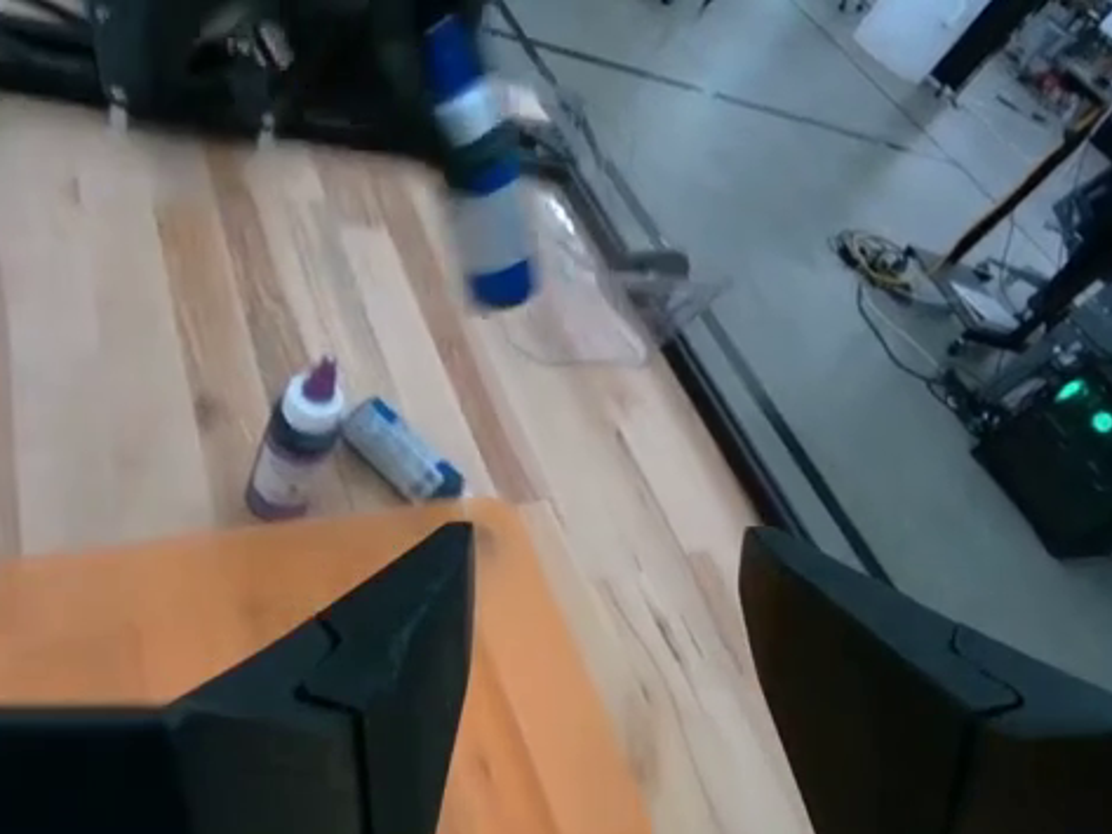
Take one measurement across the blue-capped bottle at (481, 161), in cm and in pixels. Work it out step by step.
Physical size ≈ 3.1 cm
Endpoints: (445, 167), (517, 156)
Size in pixels = √((517 - 445)² + (167 - 156)²) = 73 px
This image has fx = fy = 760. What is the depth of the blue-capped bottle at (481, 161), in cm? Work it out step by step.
Distance from the camera = focal length × physical size / size in pixels = 760 × 3.1 / 73 = 32.3 cm
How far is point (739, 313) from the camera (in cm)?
268.0
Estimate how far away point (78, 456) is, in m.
0.394
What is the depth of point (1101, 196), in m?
3.138
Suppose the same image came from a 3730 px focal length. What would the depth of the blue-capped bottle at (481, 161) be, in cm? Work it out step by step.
Distance from the camera = focal length × physical size / size in pixels = 3730 × 3.1 / 73 = 158.4 cm
